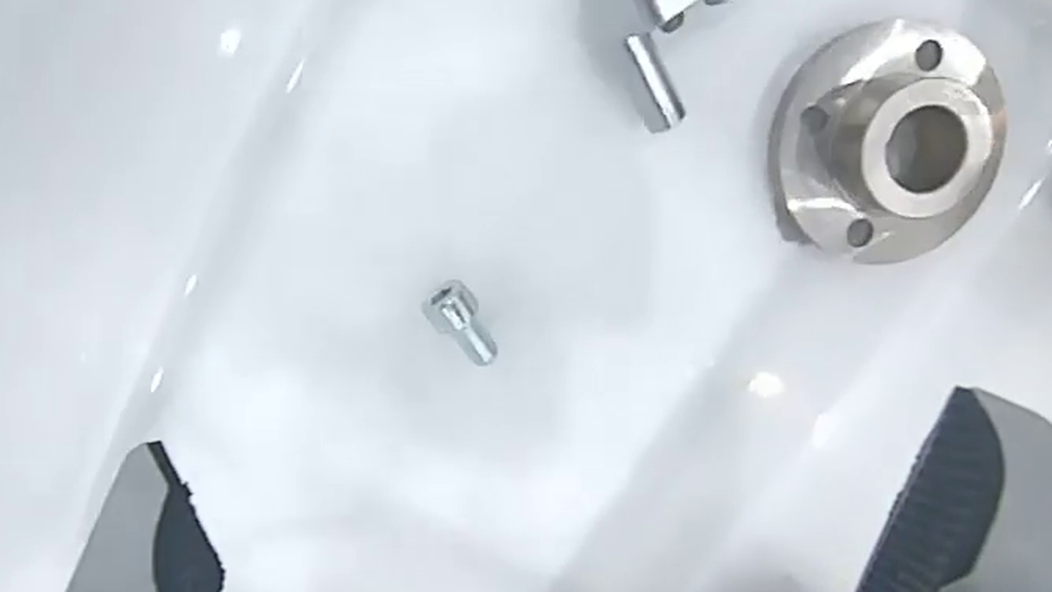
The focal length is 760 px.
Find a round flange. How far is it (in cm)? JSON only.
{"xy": [889, 126], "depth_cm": 17.1}
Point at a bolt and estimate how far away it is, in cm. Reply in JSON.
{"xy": [454, 312], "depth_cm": 19.4}
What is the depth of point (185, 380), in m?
0.196
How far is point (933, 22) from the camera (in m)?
0.177
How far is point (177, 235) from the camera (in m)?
0.183
